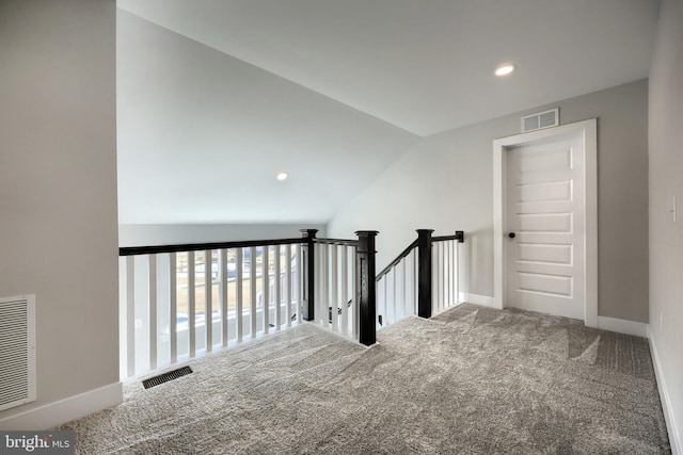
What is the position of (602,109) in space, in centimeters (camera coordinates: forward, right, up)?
(270, 256, 116)

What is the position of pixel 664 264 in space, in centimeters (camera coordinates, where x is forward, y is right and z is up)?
(161, 190, -22)

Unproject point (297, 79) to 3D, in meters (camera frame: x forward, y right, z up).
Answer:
(2.62, -0.42, 1.42)

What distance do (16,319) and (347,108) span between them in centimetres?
314

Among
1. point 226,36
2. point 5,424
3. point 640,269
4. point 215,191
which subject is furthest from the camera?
point 215,191

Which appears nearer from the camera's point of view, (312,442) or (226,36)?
(312,442)

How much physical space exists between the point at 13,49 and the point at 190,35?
99 centimetres

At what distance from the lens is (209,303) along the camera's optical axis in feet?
7.14

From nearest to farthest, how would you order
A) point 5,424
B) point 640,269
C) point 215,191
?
point 5,424 < point 640,269 < point 215,191

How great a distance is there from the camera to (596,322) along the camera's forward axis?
8.91 feet

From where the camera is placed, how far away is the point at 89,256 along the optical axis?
154cm

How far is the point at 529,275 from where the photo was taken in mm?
3271

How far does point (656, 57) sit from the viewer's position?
190 centimetres

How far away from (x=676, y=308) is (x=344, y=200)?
438cm

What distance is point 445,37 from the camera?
6.36 ft

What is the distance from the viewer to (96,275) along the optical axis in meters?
1.56

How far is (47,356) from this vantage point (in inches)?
55.7

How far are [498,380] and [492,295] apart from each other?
1811 millimetres

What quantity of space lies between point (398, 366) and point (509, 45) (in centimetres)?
249

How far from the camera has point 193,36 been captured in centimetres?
201

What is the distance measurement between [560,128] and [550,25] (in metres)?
1.49

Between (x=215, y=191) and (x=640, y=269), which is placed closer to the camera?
(x=640, y=269)

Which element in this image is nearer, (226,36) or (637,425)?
(637,425)
